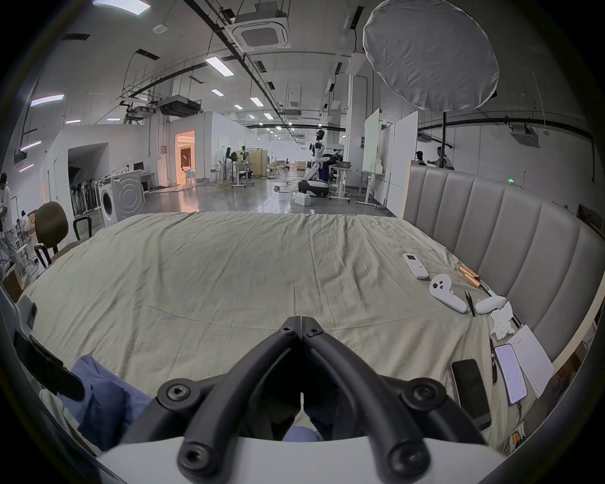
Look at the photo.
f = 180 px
Distance between pixel column 444, row 176 and pixel column 189, row 360 please
Use cm.
106.0 centimeters
What's the distance from my viewpoint to pixel column 354, row 103 (cm)?
453.8 centimeters
Please tell me whether pixel column 337, row 364 or pixel column 209, row 256 is farther from the camera.
Pixel column 209, row 256
Estimate the distance between the camera and pixel column 189, row 360. Use cm.
21.6 centimeters
what is distance of pixel column 392, row 251 to the camera
Use cm.
61.2 centimeters
How far does pixel column 360, row 95 lie from the point of view of this shot (cm)?
437.6 centimeters
Pixel column 444, row 176 is how far from the camera (cm)?
61.9 centimeters
